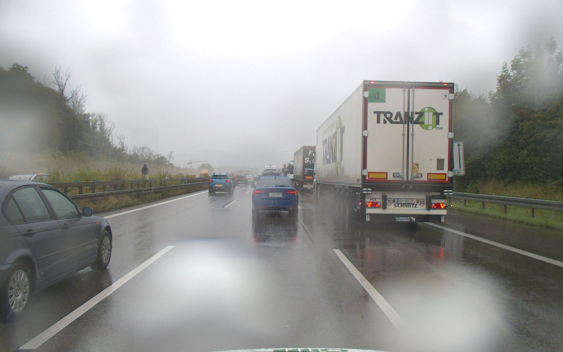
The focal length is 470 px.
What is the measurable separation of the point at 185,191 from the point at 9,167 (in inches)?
1479

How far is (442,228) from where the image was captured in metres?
29.2

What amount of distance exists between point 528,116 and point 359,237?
1607 cm

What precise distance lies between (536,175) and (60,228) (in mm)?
24048

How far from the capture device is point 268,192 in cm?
1701

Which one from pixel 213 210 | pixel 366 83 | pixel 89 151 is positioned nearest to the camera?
pixel 366 83

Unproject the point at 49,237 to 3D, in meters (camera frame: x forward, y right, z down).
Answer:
(5.53, -2.75, 0.71)

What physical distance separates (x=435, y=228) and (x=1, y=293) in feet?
90.6

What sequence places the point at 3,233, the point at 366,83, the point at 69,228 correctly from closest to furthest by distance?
the point at 3,233, the point at 69,228, the point at 366,83

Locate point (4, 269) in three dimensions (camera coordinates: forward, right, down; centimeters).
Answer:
(424, -252, 82)

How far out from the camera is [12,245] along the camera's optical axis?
439cm

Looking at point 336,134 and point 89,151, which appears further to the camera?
point 89,151

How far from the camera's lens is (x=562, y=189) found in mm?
21965

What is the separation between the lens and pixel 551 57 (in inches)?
962

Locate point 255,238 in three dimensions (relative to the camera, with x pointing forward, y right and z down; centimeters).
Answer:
(1687, -108, 220)

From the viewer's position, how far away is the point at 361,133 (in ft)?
43.6

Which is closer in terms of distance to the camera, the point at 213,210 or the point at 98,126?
the point at 98,126

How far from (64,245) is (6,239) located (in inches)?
55.0

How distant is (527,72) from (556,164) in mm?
6110

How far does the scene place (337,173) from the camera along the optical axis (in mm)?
13357

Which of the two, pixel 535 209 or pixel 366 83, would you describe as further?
pixel 535 209

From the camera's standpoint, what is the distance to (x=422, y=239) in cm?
2922

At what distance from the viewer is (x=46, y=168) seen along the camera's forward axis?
782 inches
